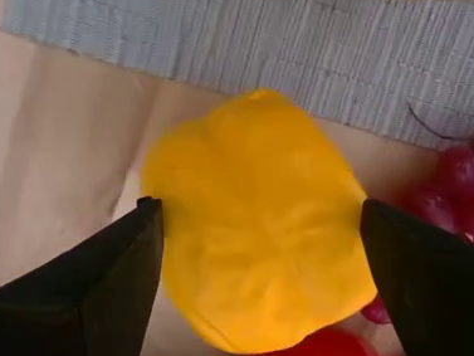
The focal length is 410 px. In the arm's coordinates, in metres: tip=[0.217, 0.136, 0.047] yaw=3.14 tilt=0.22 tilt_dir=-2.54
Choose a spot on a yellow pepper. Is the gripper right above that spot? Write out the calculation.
Yellow pepper: at (248, 174)
Spot straight below the gripper: (270, 214)
Error right in the picture ≈ -0.005 m
Error up in the picture ≈ 0.010 m
Picture right, in the arm's axes = (cos(yaw), sin(yaw)) = (cos(3.14), sin(3.14)) = (-1.000, 0.002)
Picture up, in the arm's axes = (-sin(yaw), cos(yaw)) = (-0.002, -1.000)
Move = error right × picture right + error up × picture up = -0.005 × (-1.000, 0.002) + 0.010 × (-0.002, -1.000) = (0.005, -0.010) m
New position = tip + move = (0.217, 0.136) + (0.005, -0.010) = (0.222, 0.126) m
Length of the move = √(0.005² + (-0.010)²) = 0.011 m
Lined up (within 0.02 m)? 0.011 < 0.02, so yes
